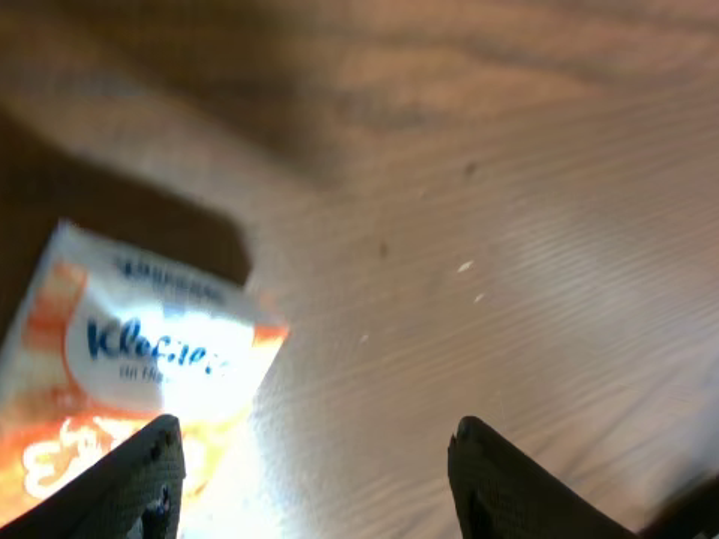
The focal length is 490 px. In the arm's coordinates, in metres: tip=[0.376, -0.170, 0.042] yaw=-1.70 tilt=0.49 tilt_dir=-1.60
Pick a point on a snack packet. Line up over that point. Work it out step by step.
Snack packet: pixel (140, 339)
Where the gripper would land: (255, 369)
Error right in the picture ~ -0.024 m
Error up in the picture ~ 0.015 m
Picture right, in the arm's axes = (cos(yaw), sin(yaw)) = (cos(-1.70), sin(-1.70)) = (-0.129, -0.992)
Picture up, in the arm's axes = (-sin(yaw), cos(yaw)) = (0.992, -0.129)
Move = error right * picture right + error up * picture up = -0.024 * (-0.129, -0.992) + 0.015 * (0.992, -0.129) = (0.018, 0.022) m
Goal = tip + move = (0.376, -0.170) + (0.018, 0.022) = (0.394, -0.148) m
Distance to move = sqrt(0.018**2 + 0.022**2) = 0.028 m
Lined up before the move (within 0.02 m)? 0.028 >= 0.02, so no
